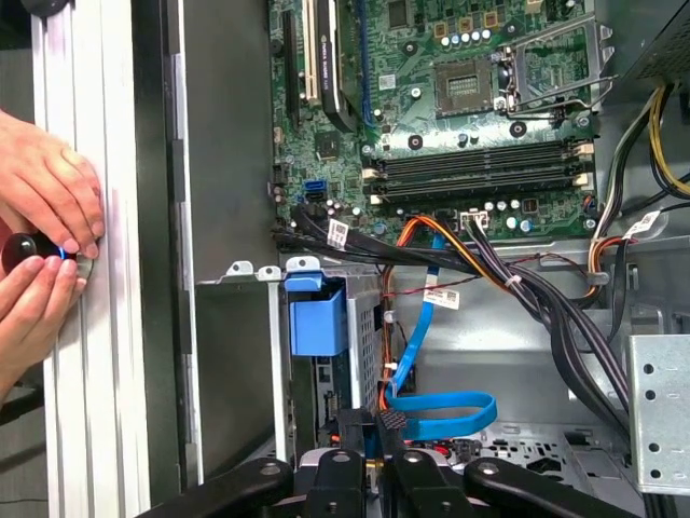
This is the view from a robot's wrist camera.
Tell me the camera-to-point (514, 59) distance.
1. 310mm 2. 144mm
1.

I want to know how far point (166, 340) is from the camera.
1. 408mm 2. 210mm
2.

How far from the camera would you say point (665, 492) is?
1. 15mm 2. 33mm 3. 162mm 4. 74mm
3.

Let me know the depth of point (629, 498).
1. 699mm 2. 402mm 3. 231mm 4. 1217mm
3.

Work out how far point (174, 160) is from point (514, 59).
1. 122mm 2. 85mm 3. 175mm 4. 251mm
4.

